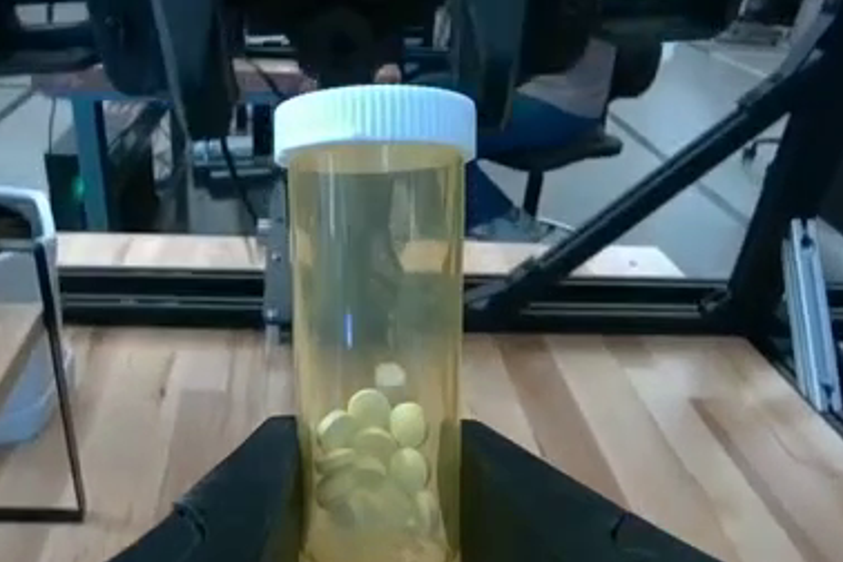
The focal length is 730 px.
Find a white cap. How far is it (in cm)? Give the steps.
Location: (422, 114)
Endpoints: (274, 127), (475, 120)
Apparent size = √((475 − 274)² + (127 − 120)²) = 201 px
Physical size ≈ 2.7 cm
Distance from the camera = focal length × physical size ÷ apparent size = 730 × 2.7 ÷ 201 = 9.8 cm
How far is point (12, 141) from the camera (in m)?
3.232
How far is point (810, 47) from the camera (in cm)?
50.9
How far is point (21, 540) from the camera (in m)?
0.414
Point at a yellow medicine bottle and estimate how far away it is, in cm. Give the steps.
Location: (373, 143)
Endpoints: (293, 337), (460, 337)
Apparent size = 460 − 293 = 167 px
Physical size ≈ 2.3 cm
Distance from the camera = focal length × physical size ÷ apparent size = 730 × 2.3 ÷ 167 = 10.1 cm
